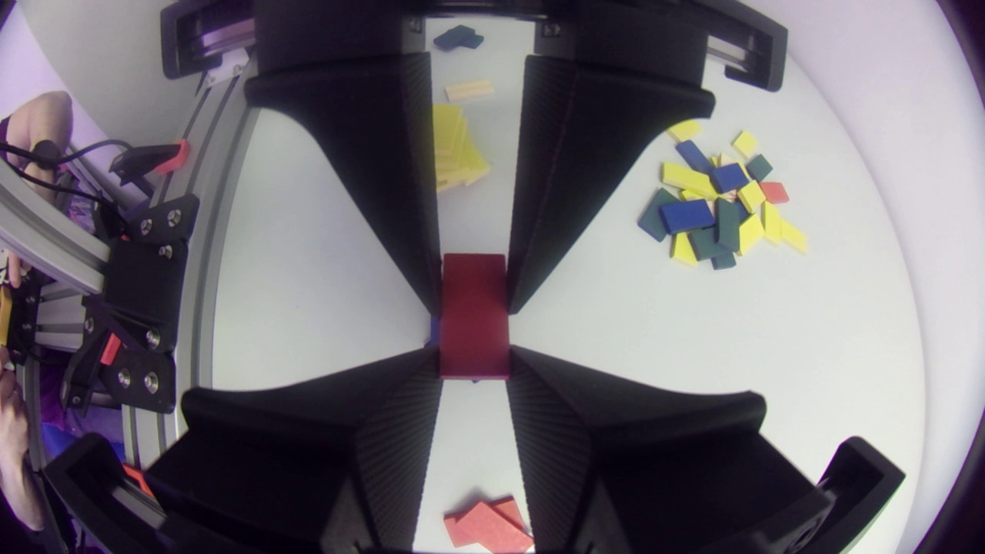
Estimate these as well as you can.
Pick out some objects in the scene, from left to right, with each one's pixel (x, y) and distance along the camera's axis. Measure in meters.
- yellow block: [448, 121]; 0.216 m
- blue block: [650, 221]; 0.228 m
- yellow block: [674, 175]; 0.242 m
- blue block: [676, 218]; 0.222 m
- yellow block: [682, 131]; 0.266 m
- yellow block: [682, 251]; 0.219 m
- blue block: [689, 151]; 0.256 m
- dark green block: [705, 246]; 0.215 m
- dark green block: [726, 260]; 0.216 m
- blue block: [729, 177]; 0.235 m
- dark green block: [729, 215]; 0.218 m
- yellow block: [745, 144]; 0.267 m
- yellow block: [751, 195]; 0.235 m
- yellow block: [751, 231]; 0.222 m
- dark green block: [758, 168]; 0.255 m
- yellow block: [772, 220]; 0.231 m

